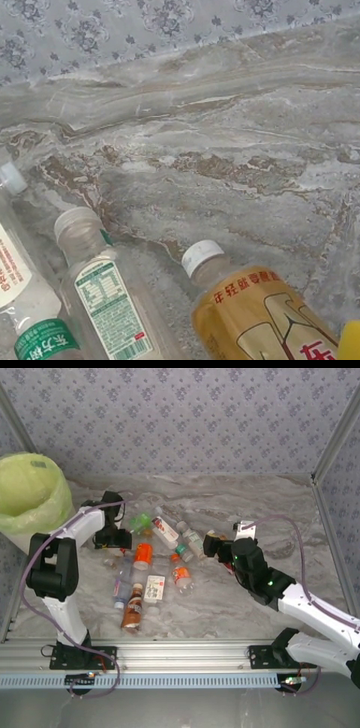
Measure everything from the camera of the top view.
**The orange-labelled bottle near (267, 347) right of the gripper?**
yes

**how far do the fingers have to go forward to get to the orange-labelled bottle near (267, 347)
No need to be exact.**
About 9 cm, forward only.

